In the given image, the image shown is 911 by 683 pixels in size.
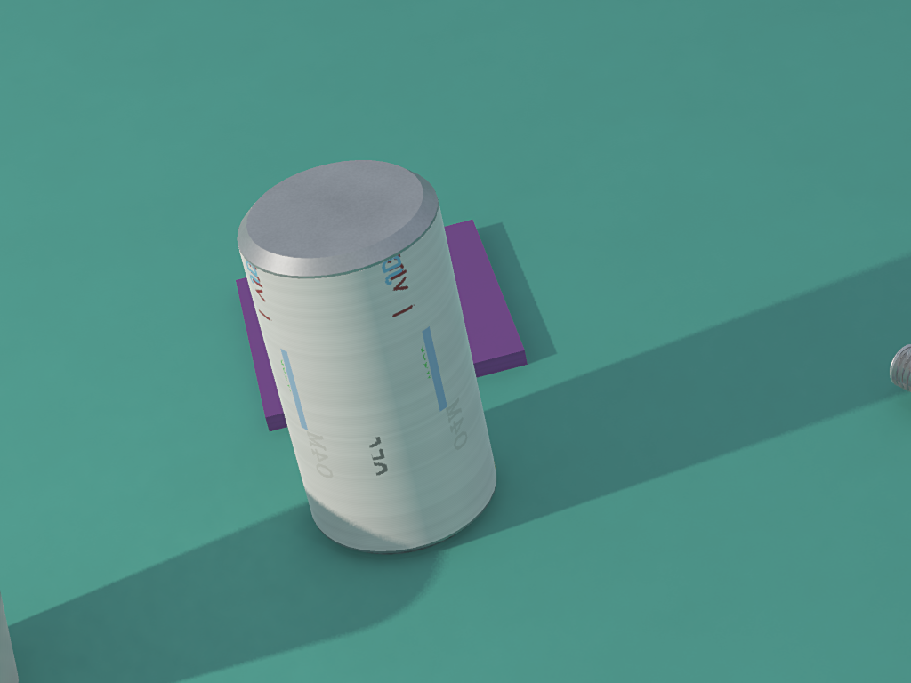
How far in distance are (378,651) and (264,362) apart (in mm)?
171

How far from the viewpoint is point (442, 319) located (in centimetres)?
75.1

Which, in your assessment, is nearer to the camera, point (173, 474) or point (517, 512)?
point (517, 512)

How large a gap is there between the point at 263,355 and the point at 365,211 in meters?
0.17

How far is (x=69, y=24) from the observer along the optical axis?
1.18m

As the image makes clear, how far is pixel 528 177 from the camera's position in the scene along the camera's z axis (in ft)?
3.21

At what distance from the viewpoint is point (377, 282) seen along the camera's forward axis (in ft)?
2.38

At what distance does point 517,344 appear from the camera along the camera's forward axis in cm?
86.8

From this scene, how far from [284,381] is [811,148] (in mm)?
297

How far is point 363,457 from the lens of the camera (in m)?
0.76

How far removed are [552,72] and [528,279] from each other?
167mm

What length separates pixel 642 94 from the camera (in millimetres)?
1019

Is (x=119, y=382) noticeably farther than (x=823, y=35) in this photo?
No

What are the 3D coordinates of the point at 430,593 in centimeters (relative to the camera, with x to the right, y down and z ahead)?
(-0.8, 8.4, 77.2)

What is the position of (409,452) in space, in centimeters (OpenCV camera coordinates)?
(-1.5, 3.6, 76.3)

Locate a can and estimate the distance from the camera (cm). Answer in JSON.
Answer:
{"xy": [370, 354], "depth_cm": 73.9}

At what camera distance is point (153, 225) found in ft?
3.29

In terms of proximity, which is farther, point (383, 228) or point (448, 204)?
point (448, 204)
